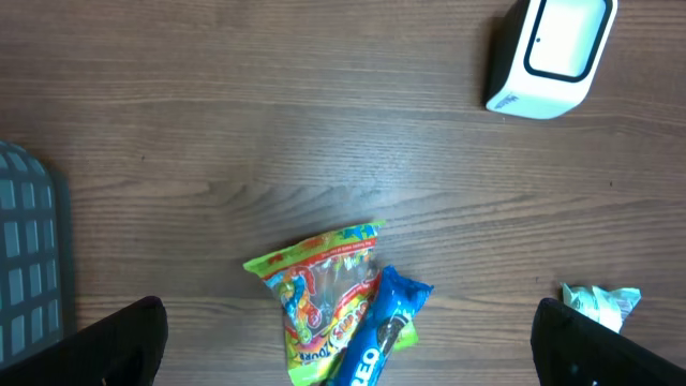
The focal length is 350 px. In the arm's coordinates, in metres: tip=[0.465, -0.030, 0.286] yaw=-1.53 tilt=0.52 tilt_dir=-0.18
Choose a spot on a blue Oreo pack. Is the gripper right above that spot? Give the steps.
Blue Oreo pack: pixel (403, 293)
Going straight down, the gripper lands at: (311, 240)
Error right in the picture ≈ 0.090 m
Error up in the picture ≈ -0.051 m
Picture right, in the arm's axes = (cos(yaw), sin(yaw)) = (cos(-1.53), sin(-1.53)) = (0.041, -0.999)
Picture up, in the arm's axes = (-sin(yaw), cos(yaw)) = (0.999, 0.041)
Move = error right × picture right + error up × picture up = 0.090 × (0.041, -0.999) + (-0.051) × (0.999, 0.041) = (-0.047, -0.092) m
Goal = tip + move = (0.465, -0.030) + (-0.047, -0.092) = (0.418, -0.122) m
Length of the move = √((-0.047)² + (-0.092)²) = 0.103 m
Lined up (within 0.02 m)? 0.103 ≥ 0.02, so no
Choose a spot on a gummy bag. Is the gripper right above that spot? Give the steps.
Gummy bag: pixel (319, 273)
Going straight down, the gripper lands at: (311, 240)
Error right in the picture ≈ 0.008 m
Error up in the picture ≈ -0.030 m
Picture right, in the arm's axes = (cos(yaw), sin(yaw)) = (cos(-1.53), sin(-1.53)) = (0.041, -0.999)
Picture up, in the arm's axes = (-sin(yaw), cos(yaw)) = (0.999, 0.041)
Move = error right × picture right + error up × picture up = 0.008 × (0.041, -0.999) + (-0.030) × (0.999, 0.041) = (-0.030, -0.009) m
Goal = tip + move = (0.465, -0.030) + (-0.030, -0.009) = (0.435, -0.039) m
Length of the move = √((-0.030)² + (-0.009)²) = 0.031 m
Lined up (within 0.02 m)? 0.031 ≥ 0.02, so no
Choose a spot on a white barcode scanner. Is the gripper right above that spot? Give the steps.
White barcode scanner: pixel (551, 38)
Going straight down, the gripper lands at: (311, 240)
Error right in the picture ≈ 0.230 m
Error up in the picture ≈ 0.202 m
Picture right, in the arm's axes = (cos(yaw), sin(yaw)) = (cos(-1.53), sin(-1.53)) = (0.041, -0.999)
Picture up, in the arm's axes = (-sin(yaw), cos(yaw)) = (0.999, 0.041)
Move = error right × picture right + error up × picture up = 0.230 × (0.041, -0.999) + 0.202 × (0.999, 0.041) = (0.211, -0.221) m
Goal = tip + move = (0.465, -0.030) + (0.211, -0.221) = (0.676, -0.251) m
Length of the move = √(0.211² + (-0.221)²) = 0.306 m
Lined up (within 0.02 m)? 0.306 ≥ 0.02, so no
